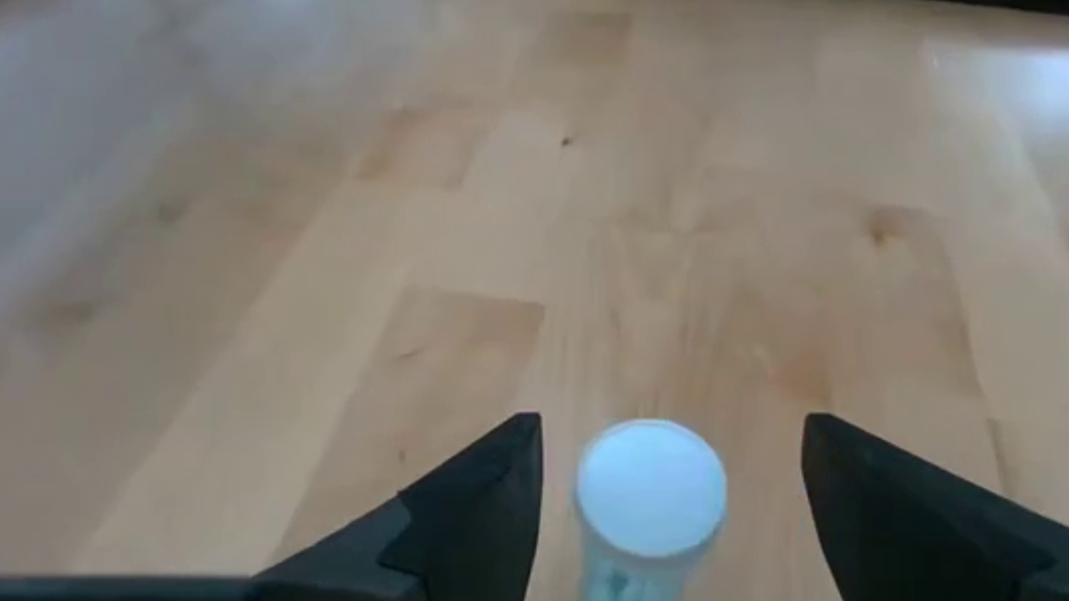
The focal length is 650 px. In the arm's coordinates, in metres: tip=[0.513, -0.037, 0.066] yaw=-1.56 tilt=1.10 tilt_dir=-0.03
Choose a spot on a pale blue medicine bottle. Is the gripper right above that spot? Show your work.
Pale blue medicine bottle: at (650, 515)
Going straight down, the gripper lands at: (668, 449)
Gap right in the picture ≈ -0.003 m
Gap up in the picture ≈ -0.011 m
Picture right, in the arm's axes = (cos(yaw), sin(yaw)) = (cos(-1.56), sin(-1.56)) = (0.011, -1.000)
Picture up, in the arm's axes = (-sin(yaw), cos(yaw)) = (1.000, 0.011)
Move = gap right · picture right + gap up · picture up = -0.003 · (0.011, -1.000) + (-0.011) · (1.000, 0.011) = (-0.011, 0.003) m
Target = tip + move = (0.513, -0.037) + (-0.011, 0.003) = (0.502, -0.034) m
Length of the move = √((-0.011)² + 0.003²) = 0.011 m
Lined up (within 0.02 m)? 0.011 < 0.02, so yes
